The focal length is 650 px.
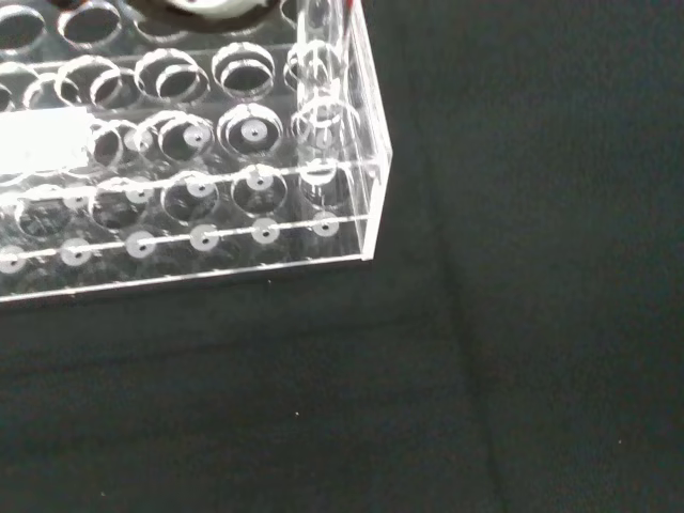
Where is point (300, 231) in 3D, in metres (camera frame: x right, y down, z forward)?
(-0.018, -0.011, 0.264)

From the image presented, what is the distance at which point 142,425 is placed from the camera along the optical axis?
230 millimetres

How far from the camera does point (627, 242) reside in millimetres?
273

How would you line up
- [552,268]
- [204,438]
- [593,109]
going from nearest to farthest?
[204,438] < [552,268] < [593,109]

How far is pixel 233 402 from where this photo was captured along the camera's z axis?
0.235 metres

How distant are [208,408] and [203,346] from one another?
0.076ft

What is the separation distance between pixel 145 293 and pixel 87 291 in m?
0.022

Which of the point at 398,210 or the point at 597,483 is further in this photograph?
the point at 398,210

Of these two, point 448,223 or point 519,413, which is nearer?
point 519,413

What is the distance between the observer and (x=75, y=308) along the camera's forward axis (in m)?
0.246

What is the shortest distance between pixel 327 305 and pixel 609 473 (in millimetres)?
117

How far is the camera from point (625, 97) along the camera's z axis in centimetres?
30.5

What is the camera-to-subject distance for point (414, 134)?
0.290 m

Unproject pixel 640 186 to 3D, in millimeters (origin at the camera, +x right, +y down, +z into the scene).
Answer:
(128, -31, 285)

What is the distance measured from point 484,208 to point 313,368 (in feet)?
0.327

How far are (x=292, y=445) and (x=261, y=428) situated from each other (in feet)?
0.041

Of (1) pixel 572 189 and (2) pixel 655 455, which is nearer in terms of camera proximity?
(2) pixel 655 455

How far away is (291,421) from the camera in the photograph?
23.3cm

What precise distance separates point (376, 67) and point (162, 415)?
0.180 m

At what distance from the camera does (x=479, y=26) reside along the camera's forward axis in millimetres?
319

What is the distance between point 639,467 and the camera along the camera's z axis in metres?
0.234

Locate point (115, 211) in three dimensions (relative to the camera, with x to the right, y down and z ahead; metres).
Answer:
(-0.089, -0.018, 0.253)

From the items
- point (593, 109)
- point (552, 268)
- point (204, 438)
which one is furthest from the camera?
point (593, 109)
